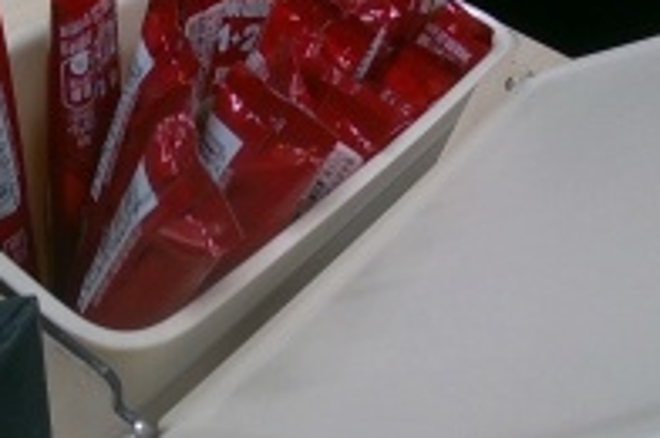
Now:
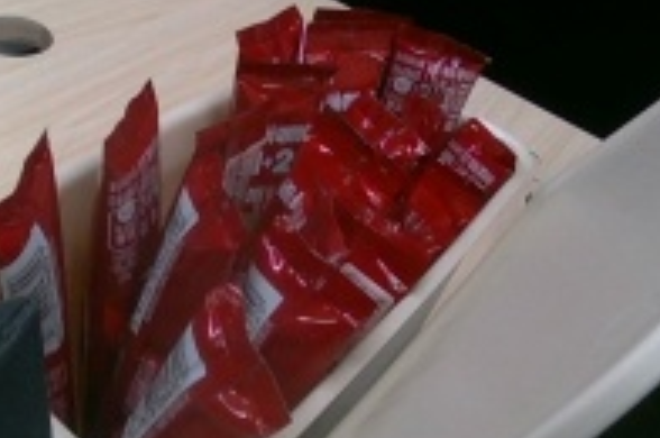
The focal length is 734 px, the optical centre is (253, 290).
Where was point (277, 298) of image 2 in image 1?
[237, 143]
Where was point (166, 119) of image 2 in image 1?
out of view
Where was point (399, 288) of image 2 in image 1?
[368, 148]
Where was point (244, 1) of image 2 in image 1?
out of view
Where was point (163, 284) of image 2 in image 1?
[120, 140]
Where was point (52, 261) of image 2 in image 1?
[0, 107]
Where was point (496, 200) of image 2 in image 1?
[473, 74]
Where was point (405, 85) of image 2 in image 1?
out of view
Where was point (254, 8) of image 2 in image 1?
out of view
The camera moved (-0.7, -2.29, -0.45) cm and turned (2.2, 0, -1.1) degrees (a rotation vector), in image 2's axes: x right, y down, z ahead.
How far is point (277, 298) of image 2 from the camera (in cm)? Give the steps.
In image 1: (237, 143)
Lens distortion: small
With the camera's turn undone = (237, 143) rotated by (-2.2, 0, 1.1) degrees = (240, 172)
Parallax in y = 172 - 298 = -126 px
Pixels from centre = 172 - 290 = -118 px
Depth = (focal length × move down - pixels from centre × move ahead) / parallax = (734 × (-2.29) - (-118) × (-0.45)) / (-126) = (-1680.86 - 53.1) / (-126) = -1733.96 / (-126) = 13.8 cm
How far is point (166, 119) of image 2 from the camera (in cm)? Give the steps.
In image 1: out of view, so can't triangulate
Estimated depth ≈ 17.8 cm
